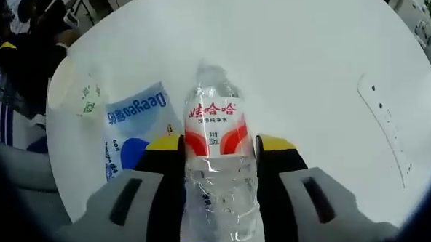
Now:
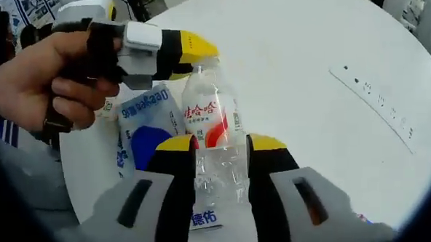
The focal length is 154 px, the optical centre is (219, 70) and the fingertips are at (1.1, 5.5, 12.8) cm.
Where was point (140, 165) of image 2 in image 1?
[130, 165]
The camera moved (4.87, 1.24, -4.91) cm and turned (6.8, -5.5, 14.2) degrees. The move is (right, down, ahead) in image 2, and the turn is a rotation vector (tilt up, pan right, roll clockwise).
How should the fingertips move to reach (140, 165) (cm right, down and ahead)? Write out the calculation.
Match in image 1: (130, 165)
Lens distortion: too large to triangulate
Depth by eye ≈ 16.1 cm
Right of the camera ≈ -10.8 cm
Down from the camera ≈ 13.1 cm
From the fingertips = (right, down, depth) − fingertips = (-10.8, 13.1, 16.1) − (1.1, 5.5, 12.8) = (-11.9, 7.6, 3.3) cm
Would the fingertips close on that exact spot? no
